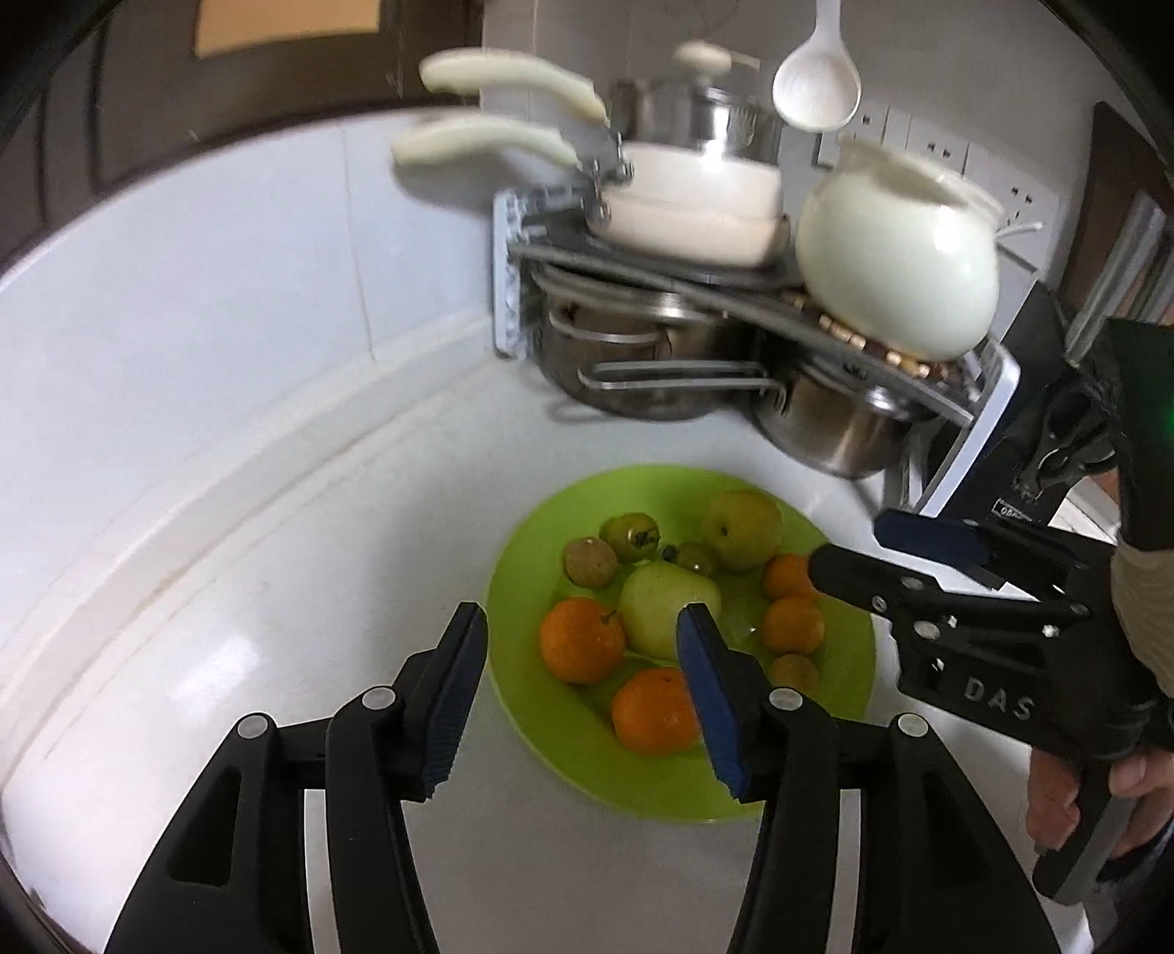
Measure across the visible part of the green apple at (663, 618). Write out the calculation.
Actual span ~ 4.4 cm
Edges: (648, 656), (684, 568)
Span in pixels = sqrt((684 - 648)**2 + (656 - 568)**2) = 95 px
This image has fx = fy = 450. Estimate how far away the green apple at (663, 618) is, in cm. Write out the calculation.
Depth = focal length * actual span / span in pixels = 450 * 4.4 / 95 = 20.8 cm
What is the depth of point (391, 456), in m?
0.322
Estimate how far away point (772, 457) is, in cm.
35.0
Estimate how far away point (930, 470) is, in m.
0.354
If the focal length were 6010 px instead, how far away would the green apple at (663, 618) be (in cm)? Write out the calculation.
Depth = focal length * actual span / span in pixels = 6010 * 4.4 / 95 = 278.4 cm
